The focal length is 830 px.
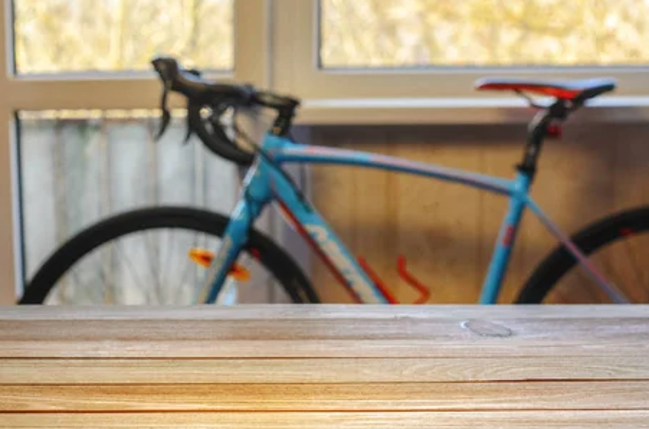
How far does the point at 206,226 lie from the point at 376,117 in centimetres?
43

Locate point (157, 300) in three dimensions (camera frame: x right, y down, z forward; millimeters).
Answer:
(-398, 204, 1965)

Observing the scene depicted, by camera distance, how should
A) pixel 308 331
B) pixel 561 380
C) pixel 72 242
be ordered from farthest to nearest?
pixel 72 242
pixel 308 331
pixel 561 380

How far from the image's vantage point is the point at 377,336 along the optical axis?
100 cm

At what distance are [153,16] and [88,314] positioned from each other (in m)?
1.00

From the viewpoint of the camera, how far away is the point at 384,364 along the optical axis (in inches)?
35.0

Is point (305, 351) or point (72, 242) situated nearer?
point (305, 351)

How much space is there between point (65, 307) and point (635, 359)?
0.73m

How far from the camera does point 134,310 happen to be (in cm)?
113

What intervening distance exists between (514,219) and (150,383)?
0.94 m

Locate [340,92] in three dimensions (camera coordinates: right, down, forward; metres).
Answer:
(0.04, -0.27, 1.87)

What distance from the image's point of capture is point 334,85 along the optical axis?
1.87m

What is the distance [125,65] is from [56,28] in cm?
18

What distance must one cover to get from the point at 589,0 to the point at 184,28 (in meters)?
0.92

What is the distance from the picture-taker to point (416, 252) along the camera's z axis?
6.09 ft

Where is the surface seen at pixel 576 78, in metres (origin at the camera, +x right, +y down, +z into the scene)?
(0.57, -0.31, 1.90)

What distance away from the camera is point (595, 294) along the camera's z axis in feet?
6.01

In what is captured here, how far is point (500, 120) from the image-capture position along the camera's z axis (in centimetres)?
176

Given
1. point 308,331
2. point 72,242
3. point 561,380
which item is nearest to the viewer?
point 561,380

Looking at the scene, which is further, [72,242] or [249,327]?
[72,242]

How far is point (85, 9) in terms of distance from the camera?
6.27ft

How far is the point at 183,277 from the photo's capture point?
1.97 metres
